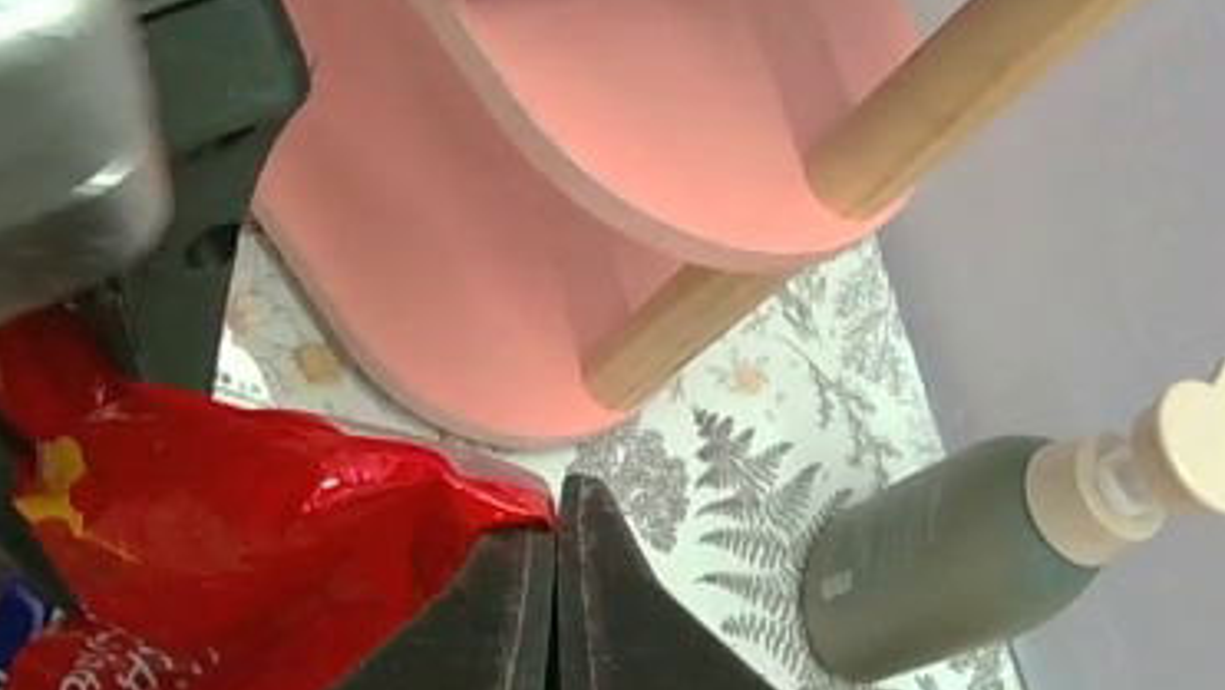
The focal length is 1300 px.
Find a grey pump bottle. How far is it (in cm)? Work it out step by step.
Pixel: (979, 546)
Edge pixels: (994, 440), (1072, 596)
Size in pixels = √((1072 - 994)² + (596 - 440)²) = 174 px
Actual size ≈ 6.5 cm
Distance = focal length · actual size / size in pixels = 1300 · 6.5 / 174 = 48.6 cm
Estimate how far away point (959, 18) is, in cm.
35.8
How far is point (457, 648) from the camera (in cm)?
9.4
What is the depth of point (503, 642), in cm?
9.5
